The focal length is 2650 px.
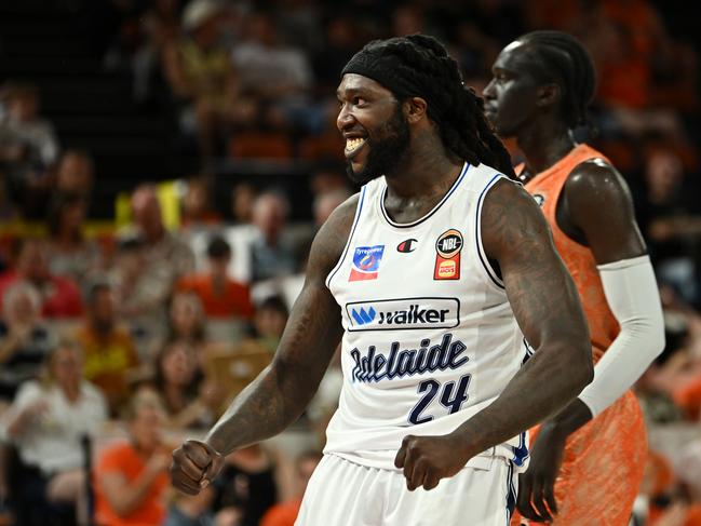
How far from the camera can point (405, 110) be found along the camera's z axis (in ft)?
22.8

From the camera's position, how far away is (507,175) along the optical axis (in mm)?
7270

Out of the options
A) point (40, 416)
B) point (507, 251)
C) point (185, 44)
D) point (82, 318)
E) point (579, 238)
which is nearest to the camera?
point (507, 251)

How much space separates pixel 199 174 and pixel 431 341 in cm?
1905

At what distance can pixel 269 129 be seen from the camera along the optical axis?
2608 cm

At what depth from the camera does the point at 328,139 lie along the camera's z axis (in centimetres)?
2631

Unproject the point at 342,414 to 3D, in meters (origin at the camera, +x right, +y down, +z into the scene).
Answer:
(-0.02, 0.40, 6.94)

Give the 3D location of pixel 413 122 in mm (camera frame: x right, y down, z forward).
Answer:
(165, -370, 6980)

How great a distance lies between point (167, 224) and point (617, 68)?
8661mm

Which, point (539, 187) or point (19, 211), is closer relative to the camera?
point (539, 187)

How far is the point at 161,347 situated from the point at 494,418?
1182 centimetres

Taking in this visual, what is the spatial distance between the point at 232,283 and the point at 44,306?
1.58 metres

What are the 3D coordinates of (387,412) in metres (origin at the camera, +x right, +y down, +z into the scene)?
(0.09, 0.37, 6.64)

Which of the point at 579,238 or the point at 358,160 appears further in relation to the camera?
the point at 579,238

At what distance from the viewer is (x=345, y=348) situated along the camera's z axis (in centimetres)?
706

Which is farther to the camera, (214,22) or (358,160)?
(214,22)

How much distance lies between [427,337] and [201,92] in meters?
20.0

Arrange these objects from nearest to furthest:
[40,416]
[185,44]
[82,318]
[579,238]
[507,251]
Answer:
1. [507,251]
2. [579,238]
3. [40,416]
4. [82,318]
5. [185,44]

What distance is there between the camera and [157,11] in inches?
1113

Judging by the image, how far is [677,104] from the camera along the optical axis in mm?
32281

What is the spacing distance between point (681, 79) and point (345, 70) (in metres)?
25.8

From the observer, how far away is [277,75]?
27.3 m

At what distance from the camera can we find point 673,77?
32.4 metres
